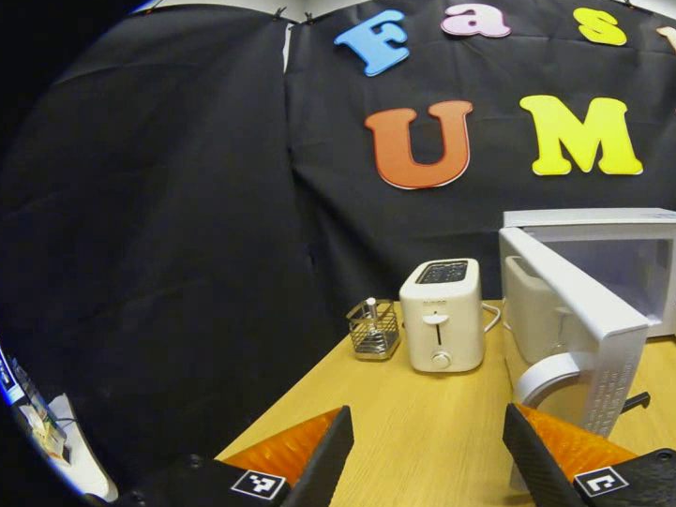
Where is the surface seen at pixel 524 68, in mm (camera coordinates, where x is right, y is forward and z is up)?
(496, 637, 691)

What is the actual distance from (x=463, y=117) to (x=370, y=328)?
2.343 feet

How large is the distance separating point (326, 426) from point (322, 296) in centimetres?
88.6

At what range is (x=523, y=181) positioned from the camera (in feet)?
2.309

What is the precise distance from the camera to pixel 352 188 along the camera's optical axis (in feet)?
2.985

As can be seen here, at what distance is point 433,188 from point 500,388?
637 mm

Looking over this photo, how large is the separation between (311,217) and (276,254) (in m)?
0.178

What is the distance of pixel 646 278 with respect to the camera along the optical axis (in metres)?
0.346

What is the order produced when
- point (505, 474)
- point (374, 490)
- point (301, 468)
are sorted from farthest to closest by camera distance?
1. point (374, 490)
2. point (505, 474)
3. point (301, 468)

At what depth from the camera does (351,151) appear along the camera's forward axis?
0.901 metres

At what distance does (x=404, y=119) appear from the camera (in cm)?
82.1

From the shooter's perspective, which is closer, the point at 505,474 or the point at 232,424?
the point at 505,474

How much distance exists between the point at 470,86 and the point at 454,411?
0.953m

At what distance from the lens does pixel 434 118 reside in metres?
0.786

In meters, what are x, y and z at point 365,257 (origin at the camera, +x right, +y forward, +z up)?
(0.084, 0.929, -0.013)

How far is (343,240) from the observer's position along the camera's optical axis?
37.47 inches

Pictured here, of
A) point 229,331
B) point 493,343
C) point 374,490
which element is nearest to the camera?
point 374,490

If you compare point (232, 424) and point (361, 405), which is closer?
point (361, 405)

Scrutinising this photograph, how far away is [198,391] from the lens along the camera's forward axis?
0.711m

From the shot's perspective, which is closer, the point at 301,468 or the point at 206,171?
the point at 301,468

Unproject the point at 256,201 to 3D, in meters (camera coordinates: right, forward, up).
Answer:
(-0.254, 0.878, 0.179)

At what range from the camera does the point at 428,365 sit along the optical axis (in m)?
0.443

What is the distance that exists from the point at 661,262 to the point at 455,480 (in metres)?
0.530
